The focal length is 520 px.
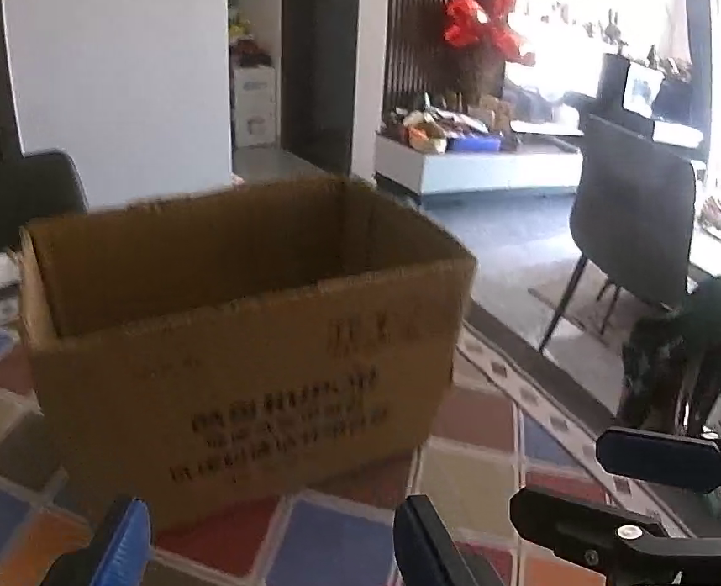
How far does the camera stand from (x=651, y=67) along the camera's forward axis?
10.698 ft

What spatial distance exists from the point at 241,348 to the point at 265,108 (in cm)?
356.8

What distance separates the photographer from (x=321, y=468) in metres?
0.300

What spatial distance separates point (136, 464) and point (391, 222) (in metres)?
0.219

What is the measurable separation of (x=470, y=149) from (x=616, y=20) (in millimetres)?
1945

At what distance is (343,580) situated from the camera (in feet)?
0.842

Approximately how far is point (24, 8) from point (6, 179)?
2.420 feet

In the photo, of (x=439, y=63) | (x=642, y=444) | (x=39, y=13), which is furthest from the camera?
(x=439, y=63)

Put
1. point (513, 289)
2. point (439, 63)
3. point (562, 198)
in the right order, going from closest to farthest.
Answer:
1. point (513, 289)
2. point (439, 63)
3. point (562, 198)

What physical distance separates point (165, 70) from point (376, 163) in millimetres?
1526

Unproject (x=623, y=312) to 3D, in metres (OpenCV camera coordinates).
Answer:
(1.155, 0.043, 2.060)

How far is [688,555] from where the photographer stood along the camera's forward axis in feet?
0.296

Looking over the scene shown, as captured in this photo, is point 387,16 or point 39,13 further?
point 387,16

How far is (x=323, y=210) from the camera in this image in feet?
1.237

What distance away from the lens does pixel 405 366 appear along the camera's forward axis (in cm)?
28.4

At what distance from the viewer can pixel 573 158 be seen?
297.2cm

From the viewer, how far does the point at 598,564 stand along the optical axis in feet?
0.354

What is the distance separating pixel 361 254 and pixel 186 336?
19.8cm

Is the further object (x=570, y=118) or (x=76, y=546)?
(x=570, y=118)

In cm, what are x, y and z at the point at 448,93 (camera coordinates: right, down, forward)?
(49.5, -106.8, 260.9)

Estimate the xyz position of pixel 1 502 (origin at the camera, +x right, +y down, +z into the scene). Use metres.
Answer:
(-0.233, 0.132, 0.257)

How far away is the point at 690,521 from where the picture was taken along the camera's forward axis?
311mm

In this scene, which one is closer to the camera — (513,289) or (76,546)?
(76,546)
